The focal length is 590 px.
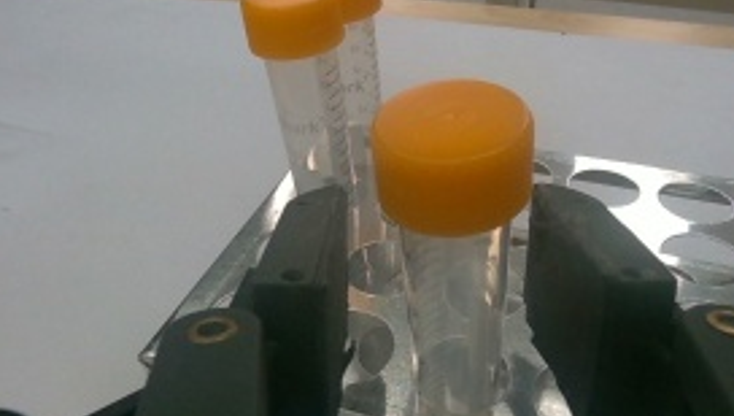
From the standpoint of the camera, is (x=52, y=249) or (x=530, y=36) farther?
(x=530, y=36)

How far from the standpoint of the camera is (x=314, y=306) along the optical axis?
76mm

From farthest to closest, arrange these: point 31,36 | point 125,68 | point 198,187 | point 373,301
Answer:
point 31,36
point 125,68
point 198,187
point 373,301

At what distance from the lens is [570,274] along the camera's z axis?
84mm

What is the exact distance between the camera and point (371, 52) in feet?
0.49

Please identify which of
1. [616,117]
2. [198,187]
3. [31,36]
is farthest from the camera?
[31,36]

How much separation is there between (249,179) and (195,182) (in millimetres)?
27

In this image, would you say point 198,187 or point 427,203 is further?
point 198,187

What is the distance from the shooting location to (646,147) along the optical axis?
305 mm

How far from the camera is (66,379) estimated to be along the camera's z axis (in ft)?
0.68

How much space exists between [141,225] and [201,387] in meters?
0.23

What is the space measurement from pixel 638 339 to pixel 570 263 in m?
0.01

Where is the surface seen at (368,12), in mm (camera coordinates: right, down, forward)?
(1, -47, 144)

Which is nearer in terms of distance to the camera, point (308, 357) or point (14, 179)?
point (308, 357)

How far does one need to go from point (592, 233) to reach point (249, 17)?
83 mm

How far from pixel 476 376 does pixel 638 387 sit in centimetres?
2.4

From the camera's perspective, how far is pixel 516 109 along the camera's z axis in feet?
0.21

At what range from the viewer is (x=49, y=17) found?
500mm

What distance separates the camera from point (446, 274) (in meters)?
0.07

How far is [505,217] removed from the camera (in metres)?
0.06

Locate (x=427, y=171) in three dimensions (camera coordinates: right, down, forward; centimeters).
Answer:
(0.7, -0.4, 6.8)

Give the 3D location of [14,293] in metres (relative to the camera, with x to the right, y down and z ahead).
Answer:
(-0.143, 0.035, 0.243)

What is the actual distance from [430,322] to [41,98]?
382 mm
